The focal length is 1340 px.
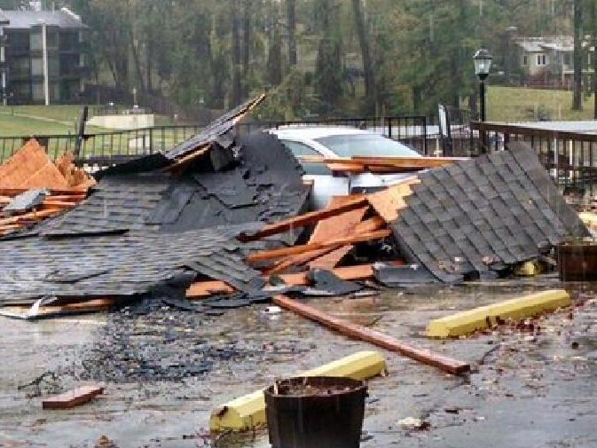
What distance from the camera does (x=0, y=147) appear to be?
58.9m

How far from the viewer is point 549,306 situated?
13.3 m

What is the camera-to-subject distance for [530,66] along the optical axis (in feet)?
231

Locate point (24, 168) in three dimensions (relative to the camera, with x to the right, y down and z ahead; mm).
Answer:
(-4704, -944, 22873)

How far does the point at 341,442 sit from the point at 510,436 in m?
1.17

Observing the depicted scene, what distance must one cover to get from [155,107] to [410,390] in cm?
7071

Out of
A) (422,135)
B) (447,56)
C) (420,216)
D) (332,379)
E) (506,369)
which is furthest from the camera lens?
(447,56)

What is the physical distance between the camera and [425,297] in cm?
1493

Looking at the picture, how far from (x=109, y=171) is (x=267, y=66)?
52.3 metres

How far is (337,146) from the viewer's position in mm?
21792

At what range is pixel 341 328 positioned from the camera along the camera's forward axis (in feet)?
41.9

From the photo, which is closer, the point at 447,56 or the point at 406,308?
the point at 406,308

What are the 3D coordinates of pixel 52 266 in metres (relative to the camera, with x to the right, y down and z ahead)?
(-3.01, 0.52, 16.33)

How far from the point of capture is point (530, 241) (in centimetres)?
1680

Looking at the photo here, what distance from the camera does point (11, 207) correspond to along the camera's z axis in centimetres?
1983

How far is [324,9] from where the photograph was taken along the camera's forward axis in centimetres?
6716

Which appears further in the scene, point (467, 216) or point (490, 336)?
point (467, 216)

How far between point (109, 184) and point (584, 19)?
1820 inches

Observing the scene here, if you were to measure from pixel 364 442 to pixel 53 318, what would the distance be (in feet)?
21.7

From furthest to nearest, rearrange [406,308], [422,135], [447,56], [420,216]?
[447,56] → [422,135] → [420,216] → [406,308]

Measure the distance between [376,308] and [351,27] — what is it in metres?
53.9

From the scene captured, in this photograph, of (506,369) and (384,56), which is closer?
(506,369)

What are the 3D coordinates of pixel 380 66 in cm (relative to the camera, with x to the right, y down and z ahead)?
(389, -753, 6420)
